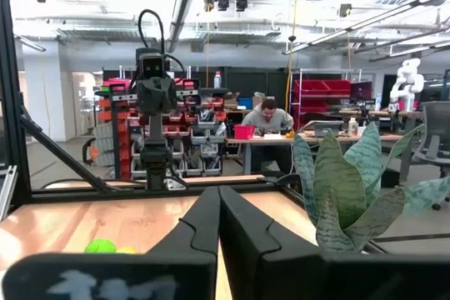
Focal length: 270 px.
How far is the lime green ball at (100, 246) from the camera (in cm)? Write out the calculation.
True size ≈ 4.6 cm
Opposite edges: (87, 246), (115, 246)
Apparent size = 115 - 87 = 28 px
Distance from the camera = focal length · true size / apparent size = 270 · 4.6 / 28 = 44.4 cm
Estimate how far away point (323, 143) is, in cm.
25.7
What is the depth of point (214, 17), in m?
4.911
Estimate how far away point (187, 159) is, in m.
2.821
